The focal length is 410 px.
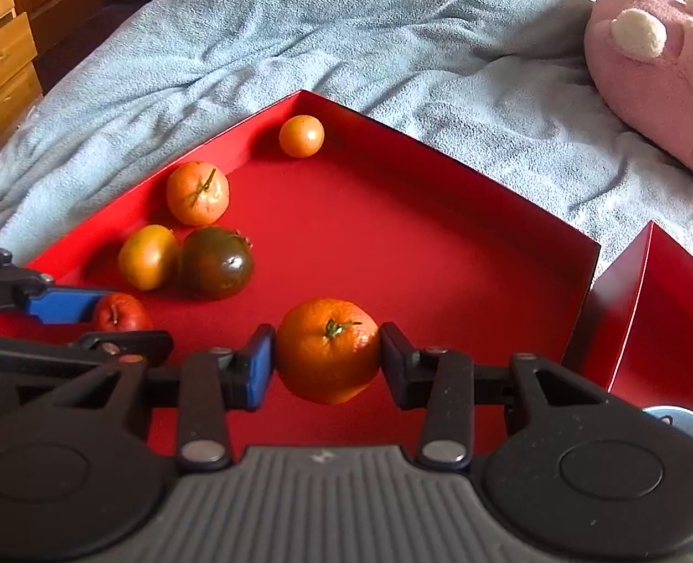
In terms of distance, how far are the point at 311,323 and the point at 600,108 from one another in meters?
0.460

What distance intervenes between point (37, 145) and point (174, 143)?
207mm

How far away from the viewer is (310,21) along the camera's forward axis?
390 mm

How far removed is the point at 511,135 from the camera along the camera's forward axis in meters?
0.320

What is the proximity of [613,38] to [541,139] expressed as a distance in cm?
16.8

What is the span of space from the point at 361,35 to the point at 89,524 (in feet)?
1.559

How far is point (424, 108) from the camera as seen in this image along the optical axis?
34.3cm

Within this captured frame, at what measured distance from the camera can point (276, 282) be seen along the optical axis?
0.224 metres

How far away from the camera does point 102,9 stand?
1.707m

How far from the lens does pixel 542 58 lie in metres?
0.436

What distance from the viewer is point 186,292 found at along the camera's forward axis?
0.703 feet

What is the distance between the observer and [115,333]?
153 mm

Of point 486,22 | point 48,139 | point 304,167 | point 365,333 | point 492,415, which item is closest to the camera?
point 365,333

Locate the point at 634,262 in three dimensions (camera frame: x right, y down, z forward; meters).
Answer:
(0.156, -0.005, 0.184)

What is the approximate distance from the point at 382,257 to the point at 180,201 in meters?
0.121

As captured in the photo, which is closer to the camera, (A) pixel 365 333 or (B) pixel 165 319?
(A) pixel 365 333

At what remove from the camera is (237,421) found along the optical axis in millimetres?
180

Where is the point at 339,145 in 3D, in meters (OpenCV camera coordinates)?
(-0.005, -0.099, 0.290)

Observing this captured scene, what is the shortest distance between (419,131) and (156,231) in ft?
0.745

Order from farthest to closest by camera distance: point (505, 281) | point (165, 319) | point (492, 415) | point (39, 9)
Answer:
1. point (39, 9)
2. point (505, 281)
3. point (165, 319)
4. point (492, 415)

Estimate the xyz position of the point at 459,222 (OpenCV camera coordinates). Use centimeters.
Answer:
(7.3, -3.7, 25.6)

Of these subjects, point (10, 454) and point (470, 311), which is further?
point (470, 311)

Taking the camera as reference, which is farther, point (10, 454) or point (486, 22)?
point (486, 22)
